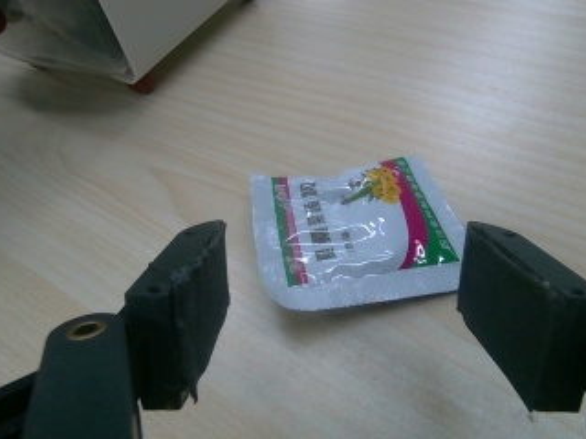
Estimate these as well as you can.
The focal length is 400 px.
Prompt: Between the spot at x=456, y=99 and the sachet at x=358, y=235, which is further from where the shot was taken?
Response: spot at x=456, y=99

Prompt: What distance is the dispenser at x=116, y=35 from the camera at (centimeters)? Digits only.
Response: 20

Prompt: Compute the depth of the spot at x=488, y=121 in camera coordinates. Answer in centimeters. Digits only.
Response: 19

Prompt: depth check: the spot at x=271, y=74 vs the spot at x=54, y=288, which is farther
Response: spot at x=271, y=74

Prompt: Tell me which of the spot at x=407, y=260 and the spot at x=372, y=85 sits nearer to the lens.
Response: spot at x=407, y=260

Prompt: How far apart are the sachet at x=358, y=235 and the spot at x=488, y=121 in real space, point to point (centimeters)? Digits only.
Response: 10

